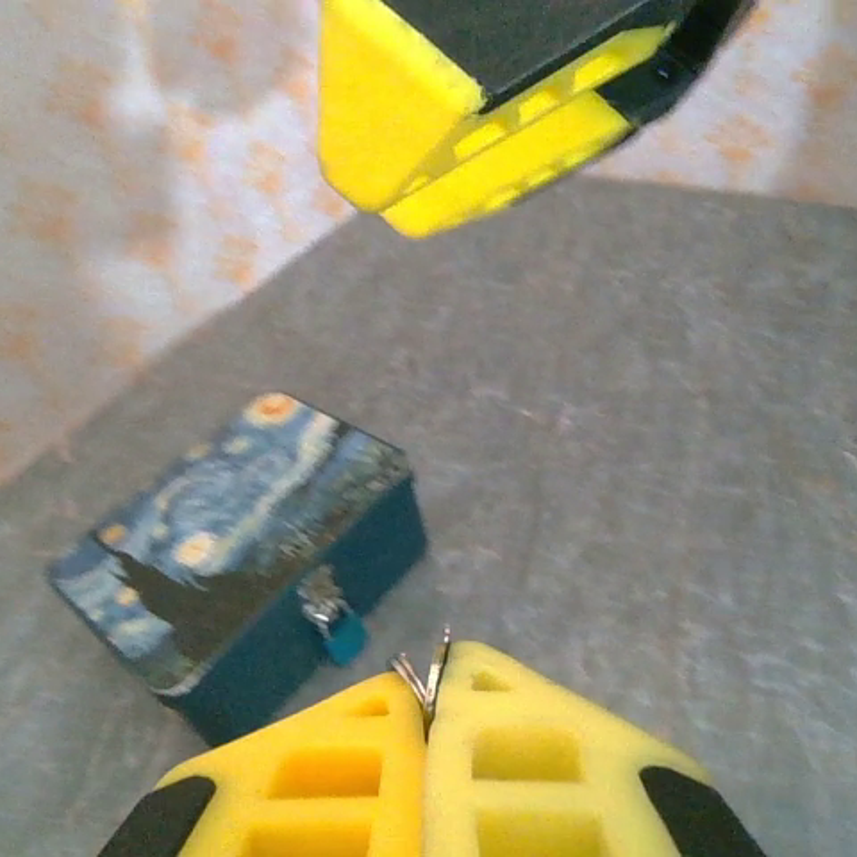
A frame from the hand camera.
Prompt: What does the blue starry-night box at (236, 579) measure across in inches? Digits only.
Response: 6.8

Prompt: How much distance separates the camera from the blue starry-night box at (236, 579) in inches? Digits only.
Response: 13.7

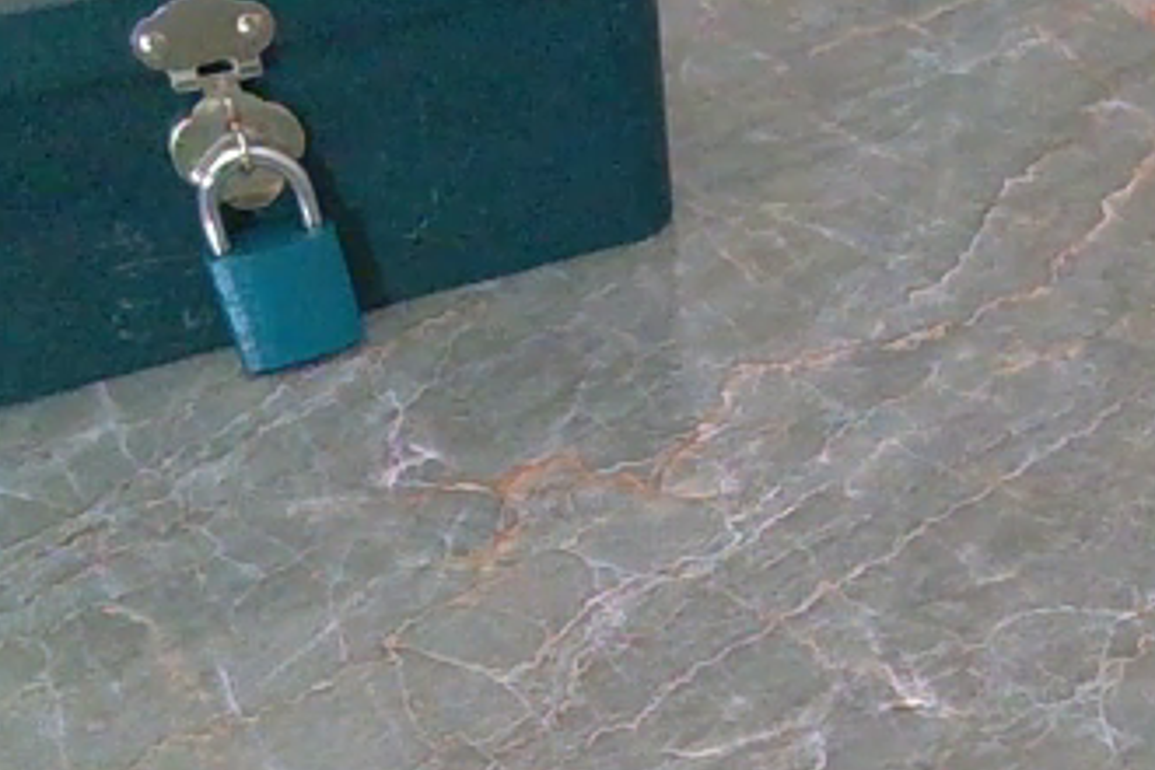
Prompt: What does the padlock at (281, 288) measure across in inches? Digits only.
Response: 0.9

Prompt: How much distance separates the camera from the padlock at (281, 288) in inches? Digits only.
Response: 10.1

